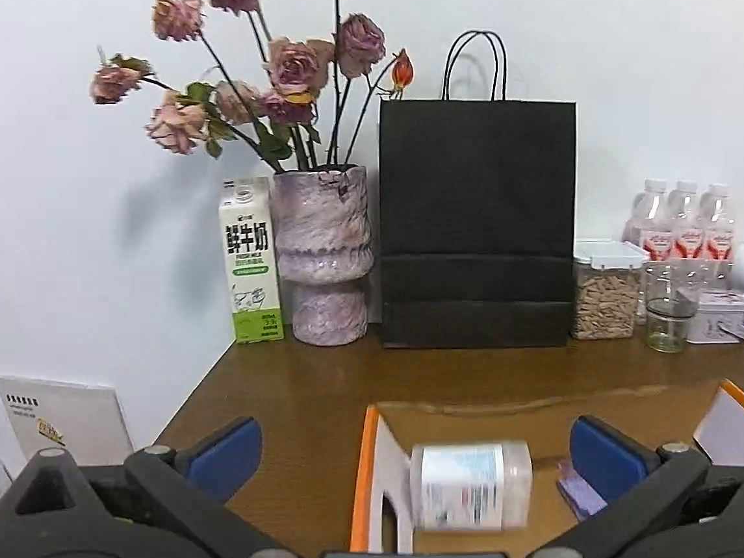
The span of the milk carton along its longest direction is 0.237 meters.
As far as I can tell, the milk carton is 0.654 meters from the camera.
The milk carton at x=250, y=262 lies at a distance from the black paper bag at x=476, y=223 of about 0.316 meters.
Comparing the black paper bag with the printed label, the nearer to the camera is the printed label.
